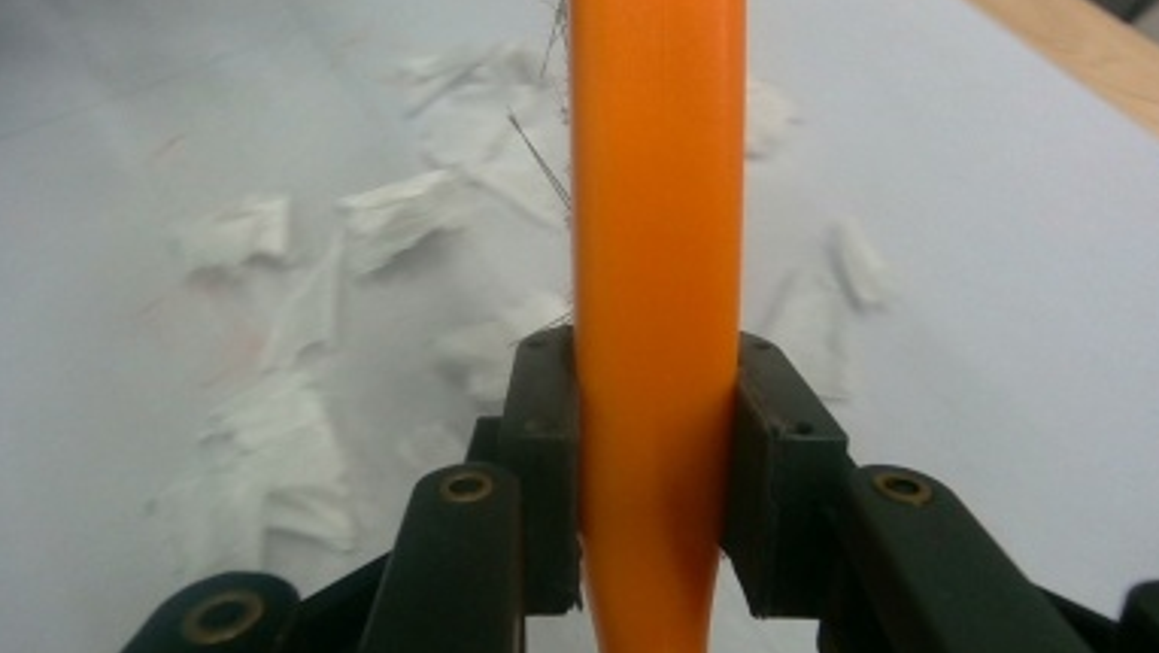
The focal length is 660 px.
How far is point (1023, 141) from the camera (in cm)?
30.2
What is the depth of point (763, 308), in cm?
25.3
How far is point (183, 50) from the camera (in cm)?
30.5
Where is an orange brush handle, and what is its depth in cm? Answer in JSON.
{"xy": [659, 41], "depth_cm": 7.8}
